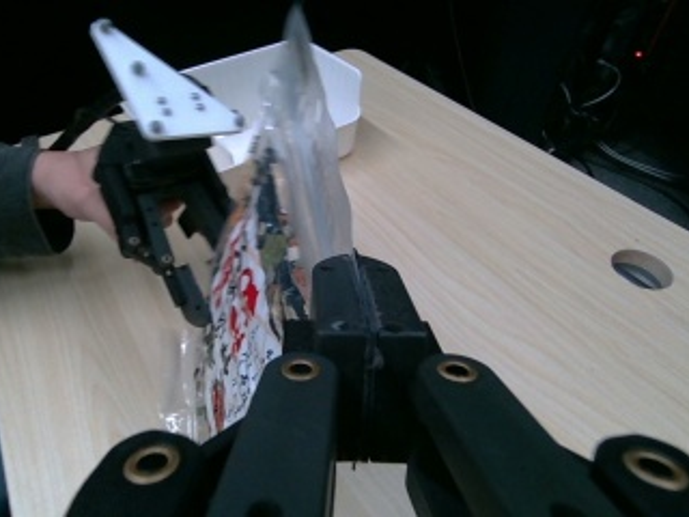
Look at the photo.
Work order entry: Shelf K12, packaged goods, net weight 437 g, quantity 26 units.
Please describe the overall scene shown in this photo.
A black gripper in the foreground holds a plastic package with red, white and dark printing. On the left, a person's hand is at a second black gripping device fitted with a pale triangular plate. A white container rests on a light wood-grain surface behind them, and the background is dark.

ok so the spot at 50,283 and the bag at pixel 250,291, which one is further away from the camera in this shot
the spot at 50,283

When you look at this photo, can you tell me which of the two, the spot at 156,136 or the spot at 453,115, is positioned farther away from the camera that took it?
the spot at 453,115

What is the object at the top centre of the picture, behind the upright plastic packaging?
It is a white open-topped container.

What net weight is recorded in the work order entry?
The recorded net weight is 437 g.

Depth of the spot at 420,263 from the viewer?
approximately 431 millimeters

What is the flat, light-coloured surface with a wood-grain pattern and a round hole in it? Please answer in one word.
Table

